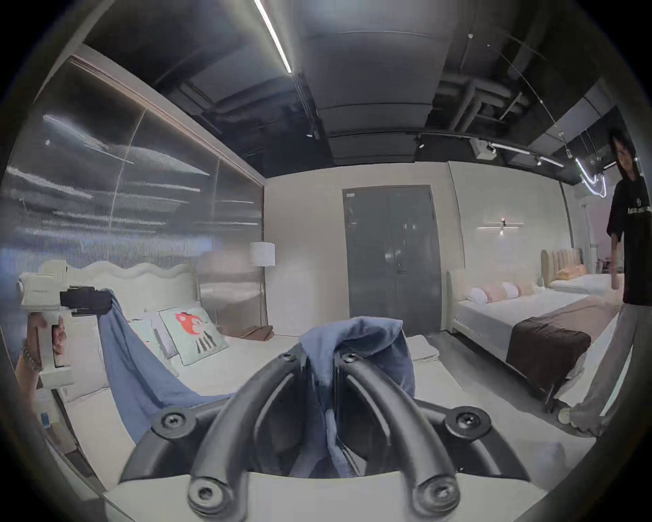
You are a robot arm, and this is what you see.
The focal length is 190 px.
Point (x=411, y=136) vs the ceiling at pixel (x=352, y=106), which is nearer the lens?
The ceiling at pixel (x=352, y=106), by the look of it.
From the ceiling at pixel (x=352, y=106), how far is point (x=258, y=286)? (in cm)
The distance is about 275.0 centimeters.
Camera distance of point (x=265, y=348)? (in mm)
I'd say 1284 millimeters.
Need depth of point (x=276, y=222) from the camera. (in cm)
Point (x=276, y=222) sits about 313.5 centimeters away.
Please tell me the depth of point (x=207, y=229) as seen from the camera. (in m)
Depth: 1.878 meters.
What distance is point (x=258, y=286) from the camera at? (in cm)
286.0 centimeters, roughly.
